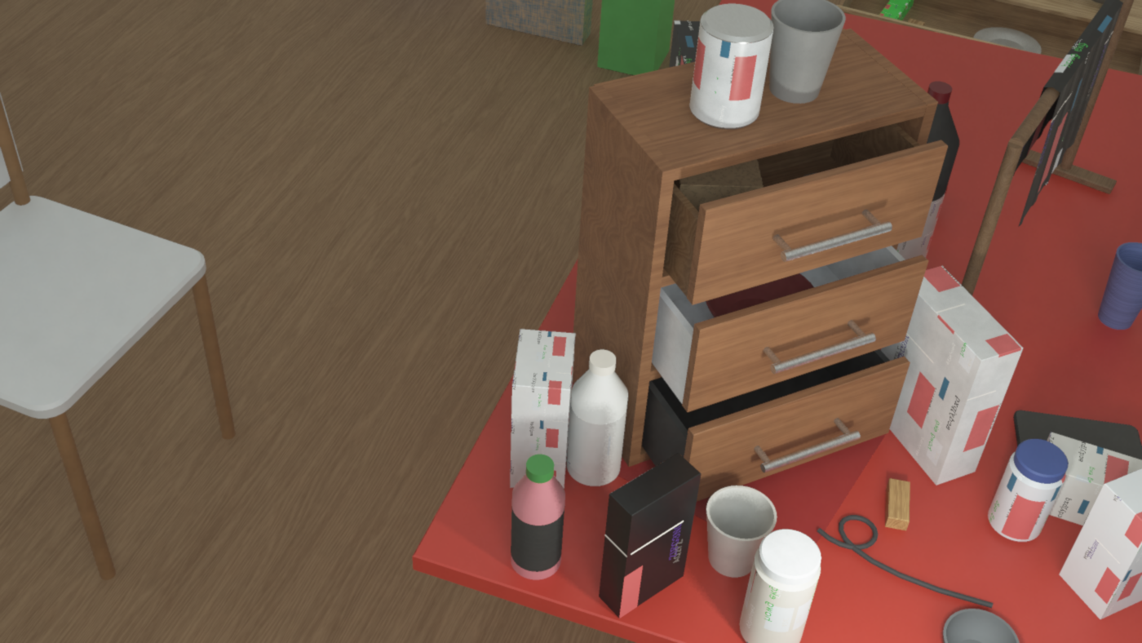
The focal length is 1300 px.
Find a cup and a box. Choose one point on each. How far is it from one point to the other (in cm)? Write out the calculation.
Cup: pixel (801, 48), depth ≈ 135.5 cm
Box: pixel (542, 400), depth ≈ 147.0 cm
Gap across the image ≈ 46.1 cm
Depth gap = 147.0 - 135.5 = 11.5 cm
Distance = sqrt(gap across the image^2 + depth gap^2) = sqrt(46.1^2 + 11.5^2) = 47.5 cm
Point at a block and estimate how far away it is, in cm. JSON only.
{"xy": [897, 504], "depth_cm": 156.1}
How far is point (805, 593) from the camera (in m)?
1.345
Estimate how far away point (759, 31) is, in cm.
130.2
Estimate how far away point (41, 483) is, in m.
2.519
